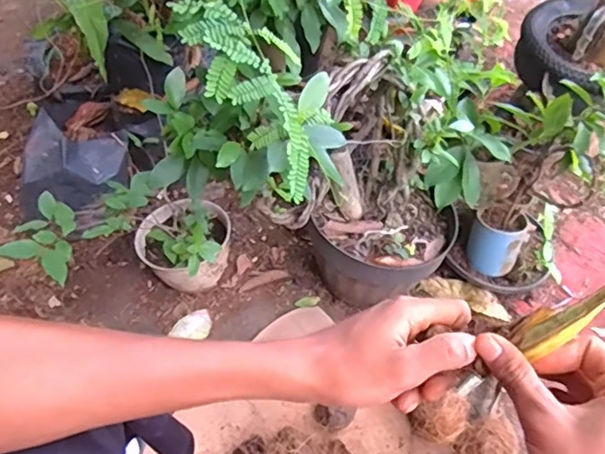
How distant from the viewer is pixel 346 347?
34.0 cm

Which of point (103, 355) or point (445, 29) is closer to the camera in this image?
point (103, 355)

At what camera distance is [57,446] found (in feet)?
1.047

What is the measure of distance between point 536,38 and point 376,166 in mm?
460

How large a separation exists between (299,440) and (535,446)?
53.2 cm

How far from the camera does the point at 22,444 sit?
299 millimetres

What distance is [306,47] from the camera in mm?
585

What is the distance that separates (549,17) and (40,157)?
1003 millimetres

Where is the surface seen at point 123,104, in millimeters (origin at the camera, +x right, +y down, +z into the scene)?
(-322, -221, 995)

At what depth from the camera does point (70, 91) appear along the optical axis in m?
1.029

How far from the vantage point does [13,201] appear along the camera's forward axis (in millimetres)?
1033

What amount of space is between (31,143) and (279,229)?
0.459 meters

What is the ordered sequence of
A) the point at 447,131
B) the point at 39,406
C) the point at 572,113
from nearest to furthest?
the point at 39,406 → the point at 447,131 → the point at 572,113

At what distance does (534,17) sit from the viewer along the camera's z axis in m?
1.101

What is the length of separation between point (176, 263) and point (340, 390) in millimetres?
514

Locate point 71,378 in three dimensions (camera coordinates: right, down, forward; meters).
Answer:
(-0.123, 0.081, 0.295)

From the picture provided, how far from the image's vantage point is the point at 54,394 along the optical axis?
11.40 inches

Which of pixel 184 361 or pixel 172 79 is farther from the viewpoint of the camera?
pixel 172 79

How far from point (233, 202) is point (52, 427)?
2.555 feet

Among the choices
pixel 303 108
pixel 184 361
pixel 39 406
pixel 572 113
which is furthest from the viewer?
pixel 572 113

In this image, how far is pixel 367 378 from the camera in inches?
13.04

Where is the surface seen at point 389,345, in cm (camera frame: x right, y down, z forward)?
(5.3, 7.2, 33.6)

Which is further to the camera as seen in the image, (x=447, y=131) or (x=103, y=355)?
(x=447, y=131)
